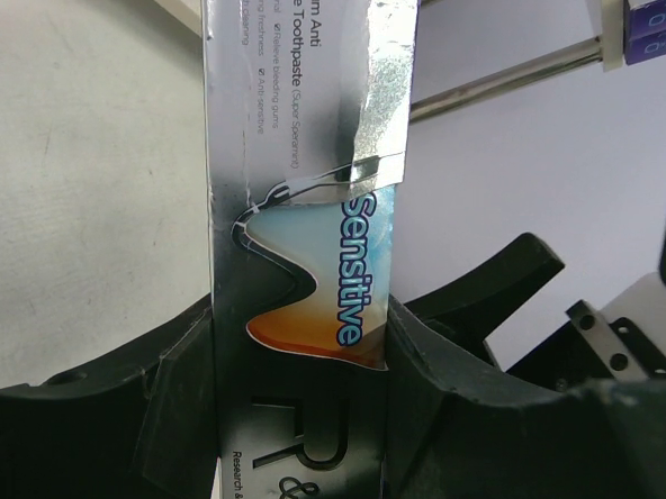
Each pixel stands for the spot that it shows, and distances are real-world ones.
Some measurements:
The distance separating pixel [548, 136] and pixel [24, 143] is roughly 596 millimetres.
distance from pixel [71, 34] to pixel [532, 372] is roughly 370 millimetres
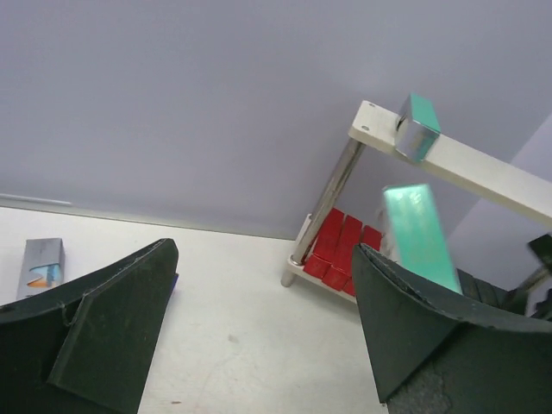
The distance separating pixel [280, 316] and pixel [40, 95] is roughly 551 millimetres.
distance from pixel [385, 82] to pixel [85, 371] is roughly 682 millimetres
